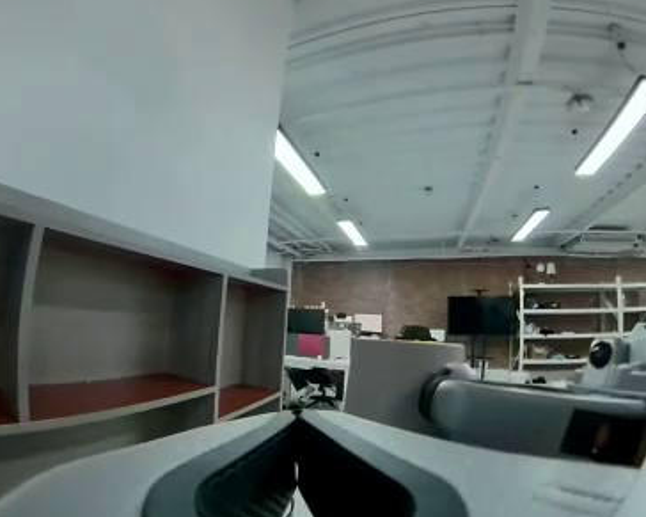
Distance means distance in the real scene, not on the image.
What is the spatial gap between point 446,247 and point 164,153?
5.127 meters

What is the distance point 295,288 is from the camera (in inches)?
210.80

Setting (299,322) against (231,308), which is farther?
(299,322)

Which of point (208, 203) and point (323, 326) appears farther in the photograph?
point (323, 326)

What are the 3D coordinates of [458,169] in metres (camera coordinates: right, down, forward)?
(1.535, -1.016, 2.844)

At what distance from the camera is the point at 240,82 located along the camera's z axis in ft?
2.437

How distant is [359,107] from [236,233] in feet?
6.201

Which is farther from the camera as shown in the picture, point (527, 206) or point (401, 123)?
point (527, 206)

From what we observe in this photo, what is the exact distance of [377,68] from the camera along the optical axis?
66.87 inches

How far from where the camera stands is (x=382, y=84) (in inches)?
72.42

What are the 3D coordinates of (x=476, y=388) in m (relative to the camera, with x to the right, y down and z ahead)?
(0.065, 0.053, 0.097)

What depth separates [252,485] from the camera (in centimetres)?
6.9

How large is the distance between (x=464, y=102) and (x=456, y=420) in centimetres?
250.3

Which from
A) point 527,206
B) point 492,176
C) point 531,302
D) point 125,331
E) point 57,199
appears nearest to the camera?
point 57,199

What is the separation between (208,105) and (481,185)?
3077 mm

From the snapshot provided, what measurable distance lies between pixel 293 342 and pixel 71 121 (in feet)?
9.082

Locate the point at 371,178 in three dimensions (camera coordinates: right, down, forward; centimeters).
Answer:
(59.0, -96.5, 317.8)

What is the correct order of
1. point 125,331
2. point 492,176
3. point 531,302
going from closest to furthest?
1. point 125,331
2. point 492,176
3. point 531,302

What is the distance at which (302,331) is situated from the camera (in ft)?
9.529

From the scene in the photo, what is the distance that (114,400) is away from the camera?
26.6 cm

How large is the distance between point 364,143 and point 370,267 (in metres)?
3.027

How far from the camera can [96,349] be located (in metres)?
0.327

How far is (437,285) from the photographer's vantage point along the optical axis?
4.837m
